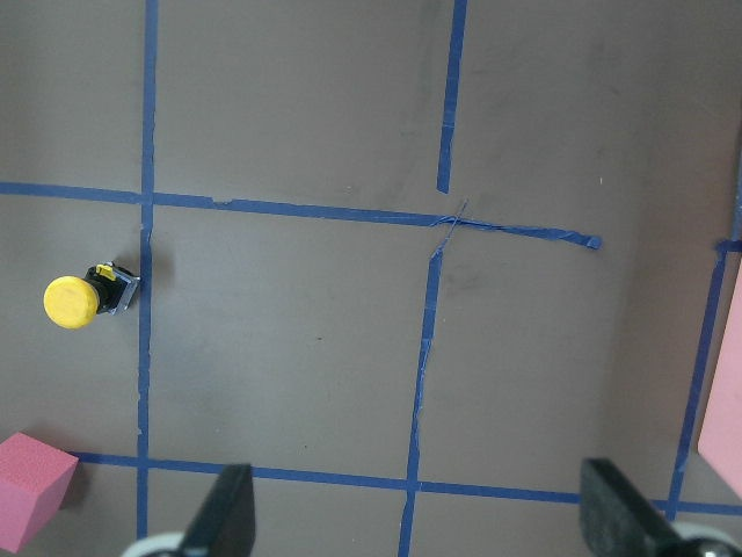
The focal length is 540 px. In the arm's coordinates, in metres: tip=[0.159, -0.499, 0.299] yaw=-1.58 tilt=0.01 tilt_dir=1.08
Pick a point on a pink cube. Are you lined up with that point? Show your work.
Pink cube: pixel (37, 470)
Where the gripper would land: (393, 313)
Gap right in the picture: about -0.302 m
Gap up in the picture: about -0.125 m
Picture right, in the arm's axes = (cos(yaw), sin(yaw)) = (cos(-1.58), sin(-1.58)) = (-0.009, -1.000)
Picture up, in the arm's axes = (-sin(yaw), cos(yaw)) = (1.000, -0.009)
Move = gap right * picture right + gap up * picture up = -0.302 * (-0.009, -1.000) + (-0.125) * (1.000, -0.009) = (-0.122, 0.303) m
Target = tip + move = (0.159, -0.499) + (-0.122, 0.303) = (0.037, -0.196) m
Distance to move = sqrt((-0.122)^2 + 0.303^2) = 0.327 m
Lined up (within 0.02 m)? 0.327 >= 0.02, so no
